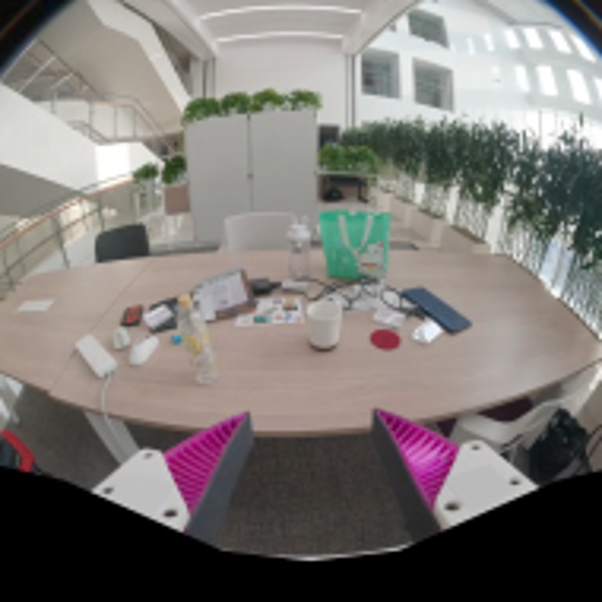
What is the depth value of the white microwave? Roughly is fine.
no white microwave in view
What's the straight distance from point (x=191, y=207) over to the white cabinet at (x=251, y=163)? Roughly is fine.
93 centimetres
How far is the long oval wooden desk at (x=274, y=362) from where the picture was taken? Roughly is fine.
69 centimetres
